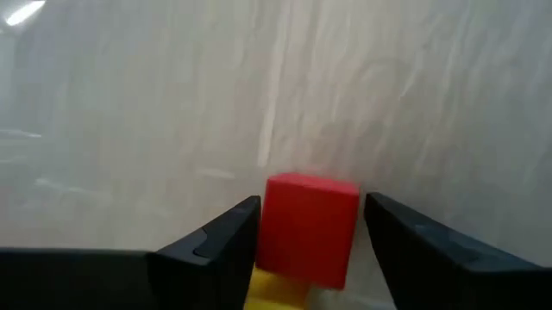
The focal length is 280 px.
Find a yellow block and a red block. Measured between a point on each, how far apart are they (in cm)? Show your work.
Yellow block: at (277, 293), depth ≈ 9.9 cm
Red block: at (311, 202), depth ≈ 8.8 cm
Offset across the image ≈ 3.6 cm
Depth offset = 9.9 - 8.8 = 1.1 cm
Straight-line distance = √(offset across the image² + depth offset²) = √(3.6² + 1.1²) = 3.8 cm
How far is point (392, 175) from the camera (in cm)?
10.4
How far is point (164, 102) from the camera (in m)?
0.12
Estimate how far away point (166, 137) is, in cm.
12.4
